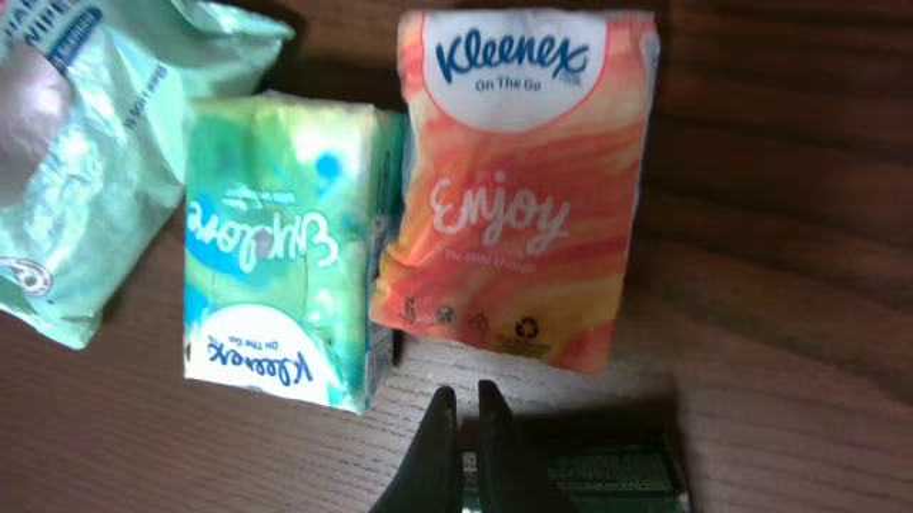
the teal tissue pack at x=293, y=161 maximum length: 0.072 m.
